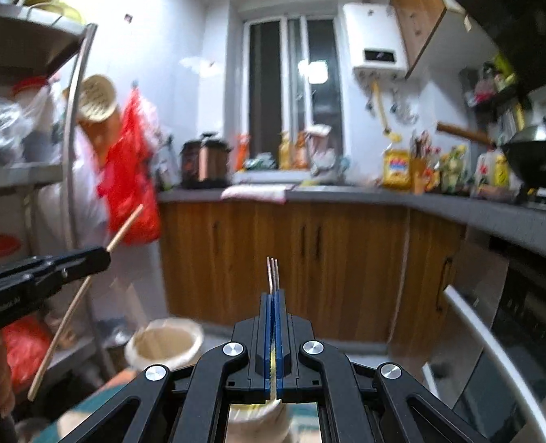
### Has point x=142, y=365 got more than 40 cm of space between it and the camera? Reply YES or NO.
NO

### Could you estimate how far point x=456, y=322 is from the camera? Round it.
41 cm

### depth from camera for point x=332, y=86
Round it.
158 cm

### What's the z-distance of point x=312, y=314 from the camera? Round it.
107 cm

